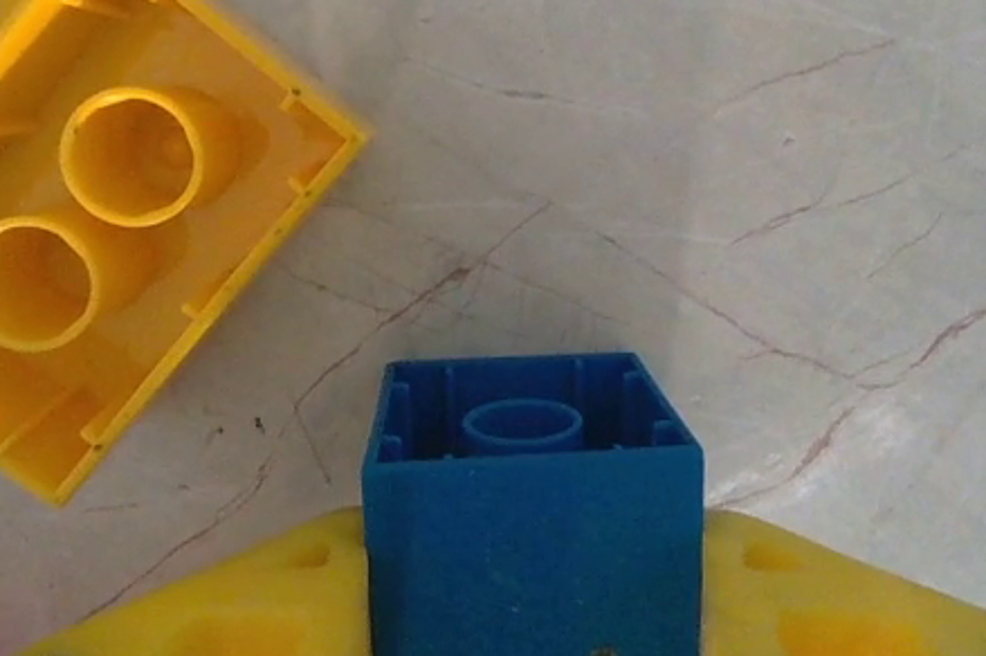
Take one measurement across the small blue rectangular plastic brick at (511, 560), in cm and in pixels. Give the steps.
True size ≈ 2.9 cm
Edge pixels: (371, 560), (701, 560)
Apparent size = 701 − 371 = 330 px
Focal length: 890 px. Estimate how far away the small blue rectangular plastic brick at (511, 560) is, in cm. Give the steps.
Depth = focal length × true size ÷ apparent size = 890 × 2.9 ÷ 330 = 7.8 cm
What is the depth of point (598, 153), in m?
0.110
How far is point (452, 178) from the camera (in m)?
0.108
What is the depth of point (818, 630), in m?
0.070
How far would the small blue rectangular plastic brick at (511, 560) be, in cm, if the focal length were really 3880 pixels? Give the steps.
Depth = focal length × true size ÷ apparent size = 3880 × 2.9 ÷ 330 = 34.1 cm
